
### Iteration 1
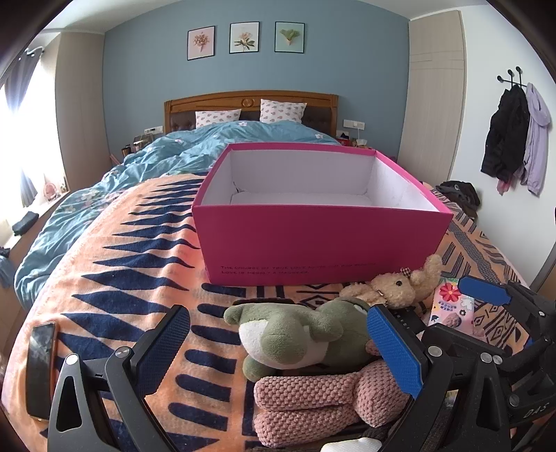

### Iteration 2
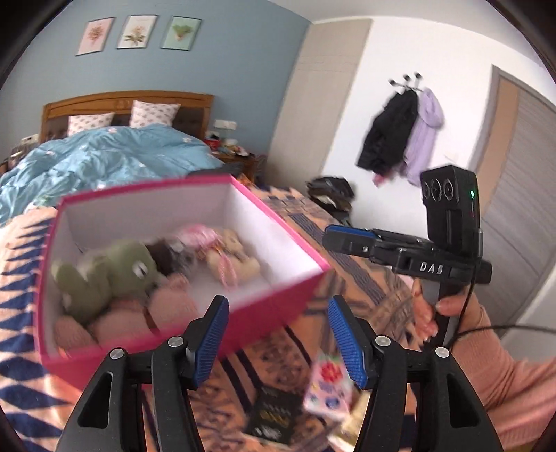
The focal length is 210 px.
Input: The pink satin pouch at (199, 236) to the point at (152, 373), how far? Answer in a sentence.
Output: The actual distance between the pink satin pouch at (199, 236) and the point at (152, 373) is close to 26 centimeters.
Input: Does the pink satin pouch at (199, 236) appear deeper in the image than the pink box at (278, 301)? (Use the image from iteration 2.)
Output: yes
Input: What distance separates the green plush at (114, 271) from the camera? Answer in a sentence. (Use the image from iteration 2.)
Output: Along the camera's viewing axis, the green plush at (114, 271) is 16 centimeters out.
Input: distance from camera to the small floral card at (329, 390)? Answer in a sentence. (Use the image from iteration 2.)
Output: In camera coordinates, the small floral card at (329, 390) has a depth of 19 centimeters.
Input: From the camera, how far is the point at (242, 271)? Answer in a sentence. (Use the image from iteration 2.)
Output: The photo places the point at (242, 271) at a depth of 29 centimeters.
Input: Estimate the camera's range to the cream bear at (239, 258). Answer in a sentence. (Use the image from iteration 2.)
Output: From where the picture was taken, the cream bear at (239, 258) is about 31 centimeters away.
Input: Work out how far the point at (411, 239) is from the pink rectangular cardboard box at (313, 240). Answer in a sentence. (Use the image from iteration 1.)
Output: The direct distance between the point at (411, 239) and the pink rectangular cardboard box at (313, 240) works out to 12 centimeters.
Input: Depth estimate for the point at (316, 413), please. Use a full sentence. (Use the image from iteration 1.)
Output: The distance between the camera and the point at (316, 413) comes out to 12 centimeters.
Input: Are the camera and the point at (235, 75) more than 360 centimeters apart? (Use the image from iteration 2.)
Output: no
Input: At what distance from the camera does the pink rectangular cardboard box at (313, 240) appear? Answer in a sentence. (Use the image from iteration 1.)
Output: From the lens, the pink rectangular cardboard box at (313, 240) is about 21 centimeters away.
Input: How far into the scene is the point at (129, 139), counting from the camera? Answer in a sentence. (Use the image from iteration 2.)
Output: In camera coordinates, the point at (129, 139) has a depth of 104 centimeters.
